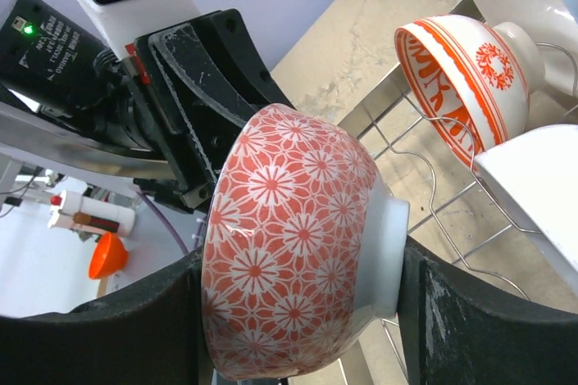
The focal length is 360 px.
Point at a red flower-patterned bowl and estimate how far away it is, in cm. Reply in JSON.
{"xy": [306, 233], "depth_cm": 10.2}
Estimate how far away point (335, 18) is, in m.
0.561
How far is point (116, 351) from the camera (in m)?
0.061
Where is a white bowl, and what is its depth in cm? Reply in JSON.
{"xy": [569, 175], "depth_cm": 12.7}
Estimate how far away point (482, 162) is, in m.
0.156
